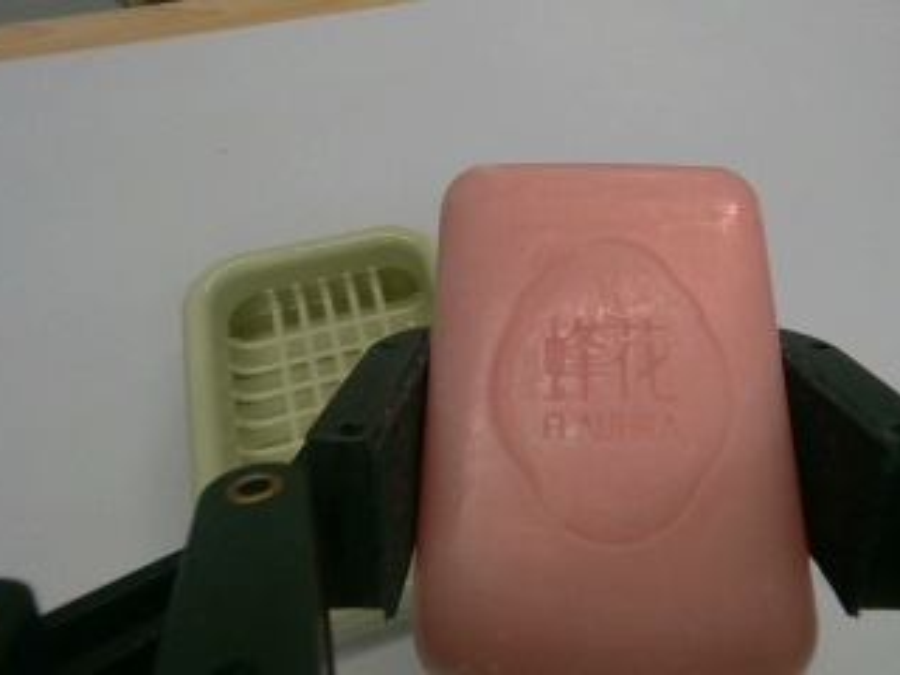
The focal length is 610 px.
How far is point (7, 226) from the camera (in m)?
0.240
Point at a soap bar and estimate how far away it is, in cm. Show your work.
Position in the image: (611, 555)
Edge pixels: (428, 420), (786, 420)
Apparent size = 786 - 428 = 358 px
True size ≈ 4.8 cm
Depth = focal length * true size / apparent size = 610 * 4.8 / 358 = 8.2 cm
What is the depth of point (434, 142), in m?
0.284
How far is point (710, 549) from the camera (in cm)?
7.5
